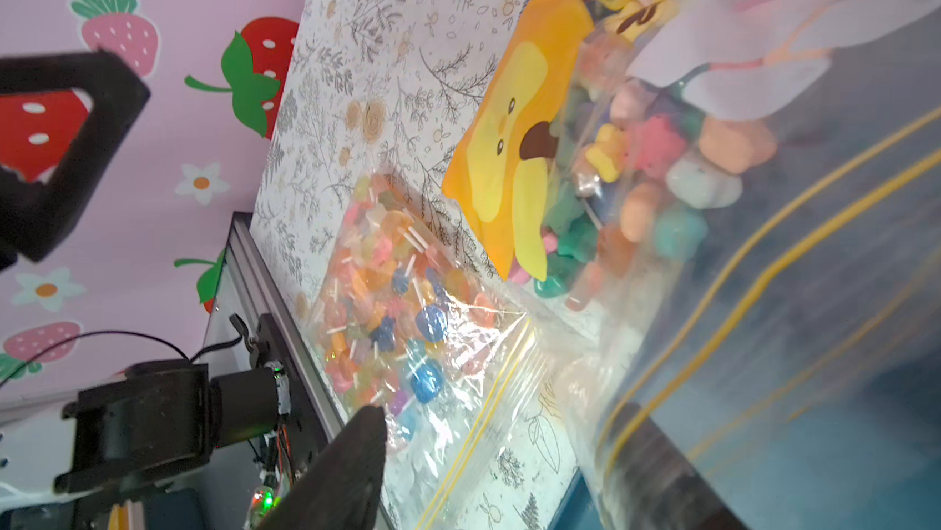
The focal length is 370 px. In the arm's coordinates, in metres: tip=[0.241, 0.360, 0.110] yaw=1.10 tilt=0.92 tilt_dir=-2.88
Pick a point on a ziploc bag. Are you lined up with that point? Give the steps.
Ziploc bag: at (419, 340)
Where the gripper would land, going straight down: (642, 368)
Offset right in the picture ≈ -0.142 m
Offset up in the picture ≈ -0.001 m
Picture right, in the arm's axes = (cos(yaw), sin(yaw)) = (cos(1.10), sin(1.10)) = (0.454, 0.891)
Picture up, in the arm's axes = (-sin(yaw), cos(yaw)) = (-0.891, 0.454)
Move = offset right · picture right + offset up · picture up = -0.142 · (0.454, 0.891) + (-0.001) · (-0.891, 0.454) = (-0.064, -0.127) m
Goal = tip + move = (0.241, 0.360) + (-0.064, -0.127) = (0.177, 0.233) m
Distance to move = √((-0.064)² + (-0.127)²) = 0.142 m
Lined up (within 0.02 m)? 0.142 ≥ 0.02, so no
